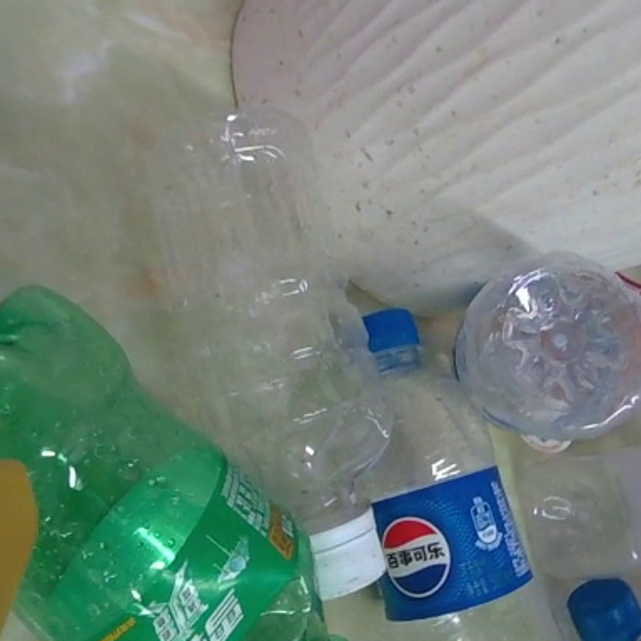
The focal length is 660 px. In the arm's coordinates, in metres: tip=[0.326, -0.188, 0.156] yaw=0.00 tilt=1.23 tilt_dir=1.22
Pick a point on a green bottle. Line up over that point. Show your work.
Green bottle: pixel (162, 553)
Where the gripper would land: (104, 524)
Offset right in the picture ≈ 0.014 m
Offset up in the picture ≈ -0.004 m
Picture right, in the arm's axes = (cos(yaw), sin(yaw)) = (cos(0.00), sin(0.00)) = (1.000, 0.000)
Picture up, in the arm's axes = (-sin(yaw), cos(yaw)) = (0.000, 1.000)
Move = offset right × picture right + offset up × picture up = 0.014 × (1.000, 0.000) + (-0.004) × (0.000, 1.000) = (0.014, -0.004) m
New position = tip + move = (0.326, -0.188) + (0.014, -0.004) = (0.340, -0.192) m
Length of the move = √(0.014² + (-0.004)²) = 0.015 m
Lined up already (within 0.02 m)? 0.015 < 0.02, so yes
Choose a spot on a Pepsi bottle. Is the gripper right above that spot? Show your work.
Pepsi bottle: pixel (459, 593)
Where the gripper would land: (104, 524)
Offset right in the picture ≈ 0.133 m
Offset up in the picture ≈ -0.002 m
Picture right, in the arm's axes = (cos(yaw), sin(yaw)) = (cos(0.00), sin(0.00)) = (1.000, 0.000)
Picture up, in the arm's axes = (-sin(yaw), cos(yaw)) = (0.000, 1.000)
Move = offset right × picture right + offset up × picture up = 0.133 × (1.000, 0.000) + (-0.002) × (0.000, 1.000) = (0.133, -0.002) m
New position = tip + move = (0.326, -0.188) + (0.133, -0.002) = (0.459, -0.190) m
Length of the move = √(0.133² + (-0.002)²) = 0.133 m
Lined up (within 0.02 m)? 0.133 ≥ 0.02, so no
